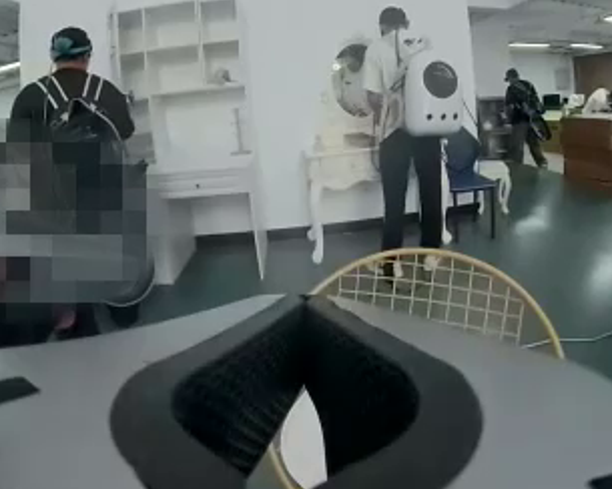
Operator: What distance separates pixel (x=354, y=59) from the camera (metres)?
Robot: 1.95
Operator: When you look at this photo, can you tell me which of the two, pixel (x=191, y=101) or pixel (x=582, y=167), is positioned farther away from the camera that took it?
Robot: pixel (x=582, y=167)
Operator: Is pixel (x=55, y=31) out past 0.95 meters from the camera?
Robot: Yes
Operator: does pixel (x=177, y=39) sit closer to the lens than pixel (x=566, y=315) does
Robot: No
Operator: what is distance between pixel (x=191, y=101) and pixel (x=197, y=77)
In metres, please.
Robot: 0.19
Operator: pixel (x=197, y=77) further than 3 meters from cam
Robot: No
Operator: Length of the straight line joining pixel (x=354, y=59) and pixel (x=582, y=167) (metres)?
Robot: 2.93
